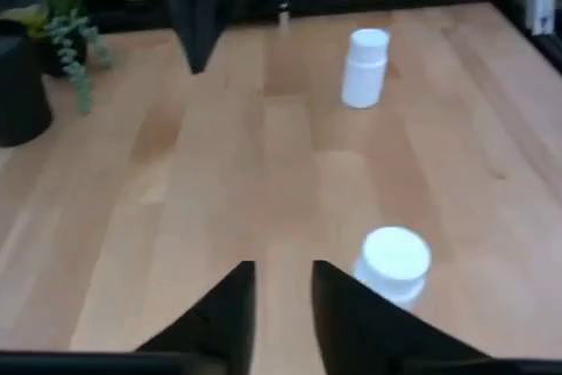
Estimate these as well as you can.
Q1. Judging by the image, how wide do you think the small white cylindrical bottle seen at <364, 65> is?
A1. Something like 3.9 cm.

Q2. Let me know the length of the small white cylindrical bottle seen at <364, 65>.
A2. I'd put the small white cylindrical bottle seen at <364, 65> at 7.6 cm.

